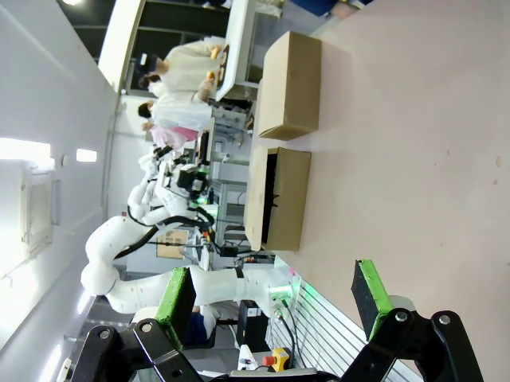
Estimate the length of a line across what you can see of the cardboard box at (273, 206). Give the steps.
Physical span ≈ 23.4 cm
Edge pixels: (269, 249), (281, 148)
Span in pixels = √((281 − 269)² + (249 − 148)²) = 102 px
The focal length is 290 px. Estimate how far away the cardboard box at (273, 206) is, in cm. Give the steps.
Depth = focal length × physical span ÷ span in pixels = 290 × 23.4 ÷ 102 = 66.5 cm
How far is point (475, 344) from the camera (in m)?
0.229
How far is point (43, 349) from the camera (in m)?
2.213
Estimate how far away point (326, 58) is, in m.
0.619
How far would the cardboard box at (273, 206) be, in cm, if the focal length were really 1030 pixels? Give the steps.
Depth = focal length × physical span ÷ span in pixels = 1030 × 23.4 ÷ 102 = 236.3 cm
